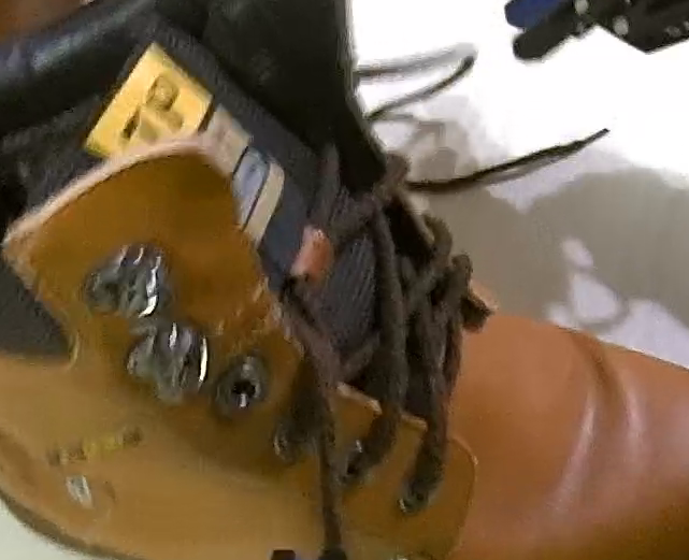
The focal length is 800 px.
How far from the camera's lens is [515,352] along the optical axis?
0.233m

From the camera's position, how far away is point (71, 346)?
5.68 inches

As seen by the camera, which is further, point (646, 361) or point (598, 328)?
point (598, 328)

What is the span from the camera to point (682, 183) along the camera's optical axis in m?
0.380

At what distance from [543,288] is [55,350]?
0.239 meters

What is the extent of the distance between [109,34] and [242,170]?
0.166ft

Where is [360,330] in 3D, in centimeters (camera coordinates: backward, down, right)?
(-19.2, 1.2, 0.4)

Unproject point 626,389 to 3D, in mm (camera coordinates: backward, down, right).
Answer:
(-236, 32, 87)

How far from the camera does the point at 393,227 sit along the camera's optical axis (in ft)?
0.680

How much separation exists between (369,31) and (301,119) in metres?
0.271

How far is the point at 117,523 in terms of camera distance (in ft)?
0.686

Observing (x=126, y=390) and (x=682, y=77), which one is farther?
(x=682, y=77)

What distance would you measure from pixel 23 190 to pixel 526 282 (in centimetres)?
21.6

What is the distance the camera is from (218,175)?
13.4cm

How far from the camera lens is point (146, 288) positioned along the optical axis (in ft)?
0.441

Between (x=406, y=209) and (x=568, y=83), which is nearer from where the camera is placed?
(x=406, y=209)

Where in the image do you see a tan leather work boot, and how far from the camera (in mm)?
[571,461], 220 mm

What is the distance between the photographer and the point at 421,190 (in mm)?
372
